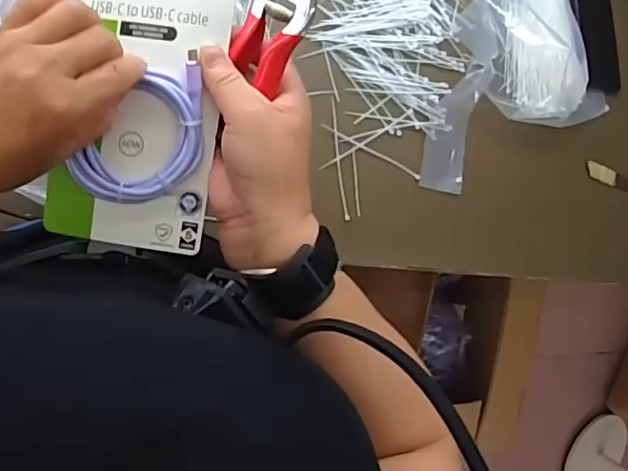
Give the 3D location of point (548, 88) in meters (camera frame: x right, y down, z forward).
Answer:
(0.281, -0.165, 0.630)

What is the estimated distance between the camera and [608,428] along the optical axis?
168.9cm

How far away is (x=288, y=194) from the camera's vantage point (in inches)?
12.41

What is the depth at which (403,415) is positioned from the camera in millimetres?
354

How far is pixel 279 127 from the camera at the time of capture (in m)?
0.316

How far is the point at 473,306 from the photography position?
4.031 feet

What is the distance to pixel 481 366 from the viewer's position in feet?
3.929

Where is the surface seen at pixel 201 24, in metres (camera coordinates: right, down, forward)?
(-0.062, -0.125, 0.326)

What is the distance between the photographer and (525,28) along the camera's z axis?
0.553 meters

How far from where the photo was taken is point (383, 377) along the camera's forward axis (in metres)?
0.348

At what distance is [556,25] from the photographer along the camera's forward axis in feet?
2.029

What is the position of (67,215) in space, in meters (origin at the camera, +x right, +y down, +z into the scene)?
(-0.150, -0.013, 0.336)
